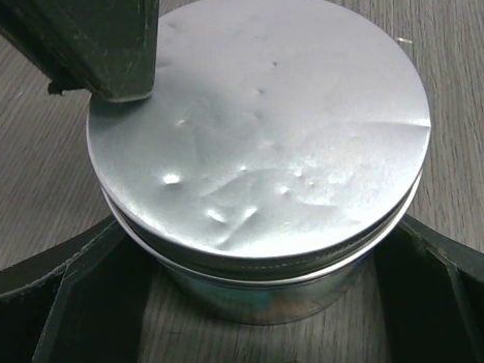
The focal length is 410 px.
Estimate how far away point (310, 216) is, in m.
0.08
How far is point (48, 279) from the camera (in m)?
0.08
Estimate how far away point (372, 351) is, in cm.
12.9
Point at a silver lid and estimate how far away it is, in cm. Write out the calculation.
Pixel: (275, 143)
Opposite edges: (88, 125), (429, 125)
Apparent size = 429 - 88 = 341 px
True size ≈ 7.7 cm
Distance from the camera = focal length × true size / apparent size = 410 × 7.7 / 341 = 9.3 cm
